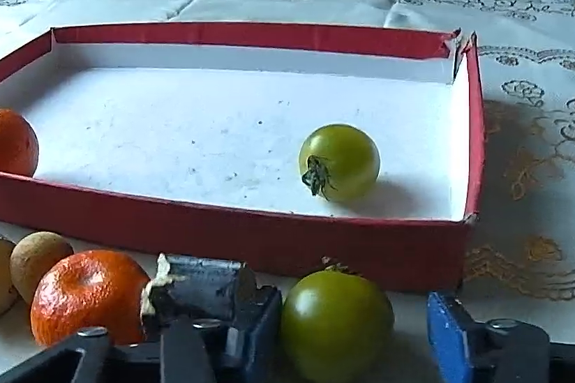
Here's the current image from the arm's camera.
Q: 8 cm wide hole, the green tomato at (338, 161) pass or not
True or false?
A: True.
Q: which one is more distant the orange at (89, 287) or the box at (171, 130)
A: box
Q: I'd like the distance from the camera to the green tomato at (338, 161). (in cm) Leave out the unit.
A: 21.7
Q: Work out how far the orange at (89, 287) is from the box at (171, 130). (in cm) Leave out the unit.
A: 15.5
